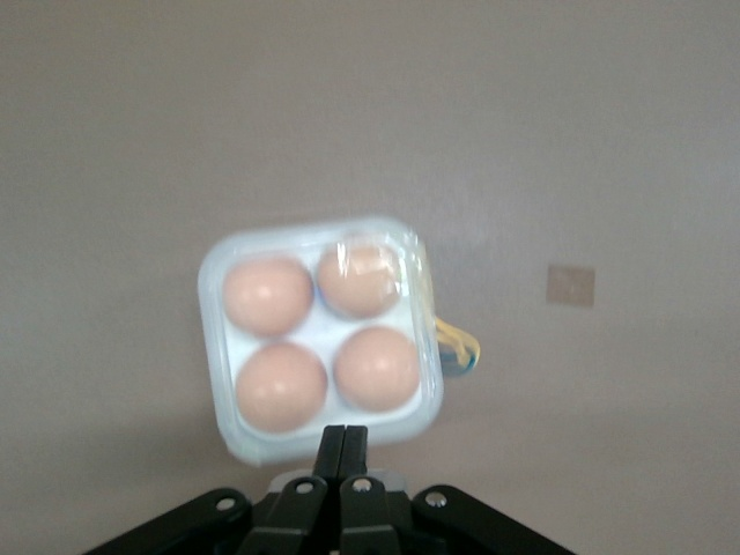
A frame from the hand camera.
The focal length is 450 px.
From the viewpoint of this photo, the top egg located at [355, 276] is 20 centimetres away.
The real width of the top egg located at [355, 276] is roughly 4 centimetres.
